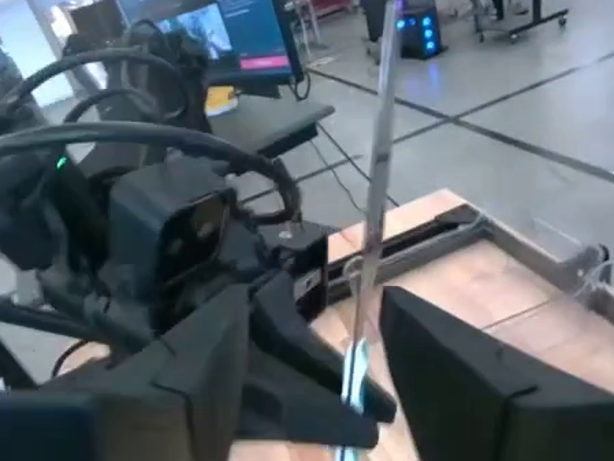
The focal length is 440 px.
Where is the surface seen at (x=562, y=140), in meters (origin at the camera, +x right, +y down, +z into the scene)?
(1.511, -0.537, 2.737)

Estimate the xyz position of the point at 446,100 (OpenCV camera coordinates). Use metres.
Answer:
(1.137, -1.069, 3.729)

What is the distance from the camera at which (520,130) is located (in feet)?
9.766

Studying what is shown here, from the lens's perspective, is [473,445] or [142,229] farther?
[142,229]

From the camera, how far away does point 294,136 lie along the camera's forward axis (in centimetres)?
103.4

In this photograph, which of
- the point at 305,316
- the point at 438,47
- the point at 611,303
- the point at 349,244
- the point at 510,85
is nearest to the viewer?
the point at 305,316

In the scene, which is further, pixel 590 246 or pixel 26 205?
pixel 590 246

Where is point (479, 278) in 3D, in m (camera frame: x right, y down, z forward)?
(0.245, 0.069, 0.656)

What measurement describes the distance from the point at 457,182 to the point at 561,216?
0.632 metres

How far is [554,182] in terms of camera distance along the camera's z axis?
240.1 cm

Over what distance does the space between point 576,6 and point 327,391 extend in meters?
6.197

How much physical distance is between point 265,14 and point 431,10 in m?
4.755

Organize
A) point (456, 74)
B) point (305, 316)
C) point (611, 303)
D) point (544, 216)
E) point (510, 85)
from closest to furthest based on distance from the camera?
1. point (305, 316)
2. point (611, 303)
3. point (544, 216)
4. point (510, 85)
5. point (456, 74)

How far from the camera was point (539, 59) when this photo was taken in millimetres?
3923

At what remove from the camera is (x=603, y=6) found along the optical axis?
4.747 metres

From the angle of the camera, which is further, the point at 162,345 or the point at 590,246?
the point at 590,246

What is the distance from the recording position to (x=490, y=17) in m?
5.060

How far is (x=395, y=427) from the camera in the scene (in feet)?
1.622

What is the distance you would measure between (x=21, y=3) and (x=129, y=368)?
5.835m

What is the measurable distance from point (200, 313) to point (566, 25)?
5520mm

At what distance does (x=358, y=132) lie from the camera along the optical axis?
3.700 m

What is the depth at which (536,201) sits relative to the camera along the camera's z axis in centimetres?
230.7

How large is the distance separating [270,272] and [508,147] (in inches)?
116.33
